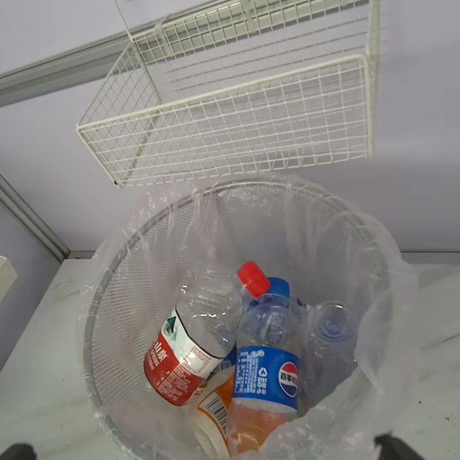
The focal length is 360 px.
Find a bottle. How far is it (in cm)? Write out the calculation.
Position in the image: (265, 398)
Endpoints: (237, 366), (298, 369)
Size in pixels = √((298 − 237)² + (369 − 366)²) = 61 px
Actual size ≈ 5.3 cm
Distance from the camera = focal length × actual size / size in pixels = 360 × 5.3 / 61 = 31.3 cm
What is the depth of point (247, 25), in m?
0.376
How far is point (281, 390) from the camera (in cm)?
29.9
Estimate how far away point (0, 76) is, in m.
0.555
